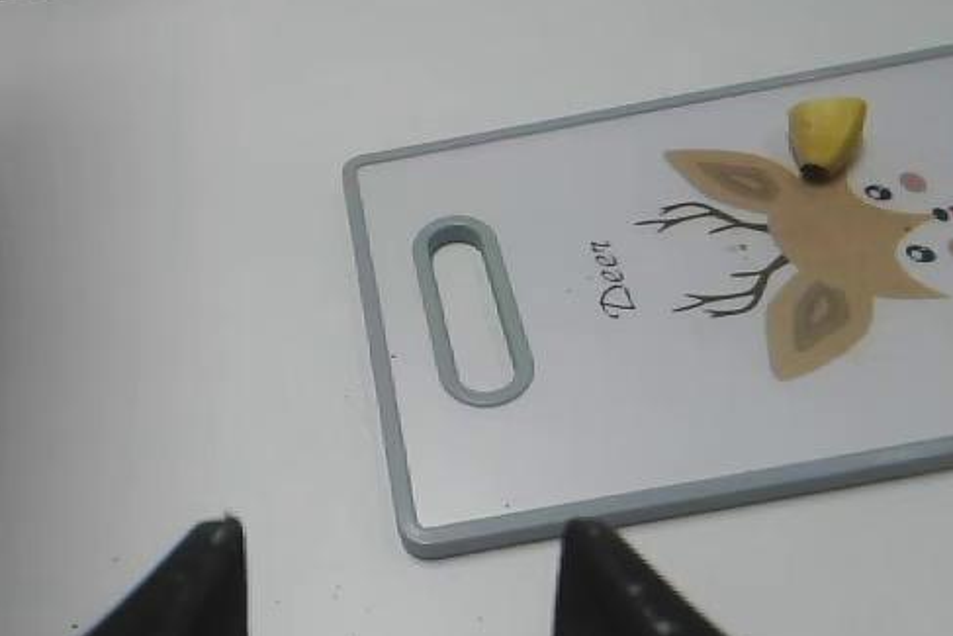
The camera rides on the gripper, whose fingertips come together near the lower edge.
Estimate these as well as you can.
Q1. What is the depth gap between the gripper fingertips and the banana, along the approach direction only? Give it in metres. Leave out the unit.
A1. 0.339

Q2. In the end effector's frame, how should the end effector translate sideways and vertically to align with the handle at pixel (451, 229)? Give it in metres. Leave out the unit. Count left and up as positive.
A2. [-0.030, -0.042]

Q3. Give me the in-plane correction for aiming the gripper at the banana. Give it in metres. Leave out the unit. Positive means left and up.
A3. [-0.196, 0.007]

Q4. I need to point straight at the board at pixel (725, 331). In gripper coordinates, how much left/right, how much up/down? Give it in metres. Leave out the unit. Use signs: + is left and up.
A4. [-0.140, -0.067]

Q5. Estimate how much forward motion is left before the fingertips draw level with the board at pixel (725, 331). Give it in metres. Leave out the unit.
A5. 0.276

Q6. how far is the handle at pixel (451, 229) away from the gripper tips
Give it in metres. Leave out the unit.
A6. 0.349

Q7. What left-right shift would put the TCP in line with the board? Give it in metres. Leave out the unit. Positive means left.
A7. -0.140

